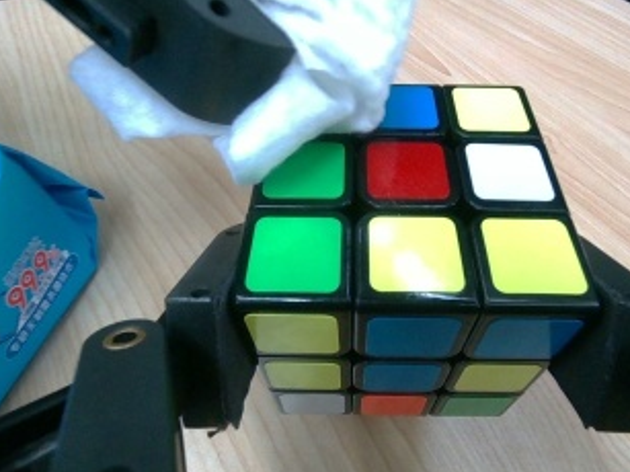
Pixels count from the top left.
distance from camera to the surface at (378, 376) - 78 mm.
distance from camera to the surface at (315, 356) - 73 mm.
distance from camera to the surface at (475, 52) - 292 mm.
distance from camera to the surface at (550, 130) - 241 mm.
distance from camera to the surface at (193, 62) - 67 mm.
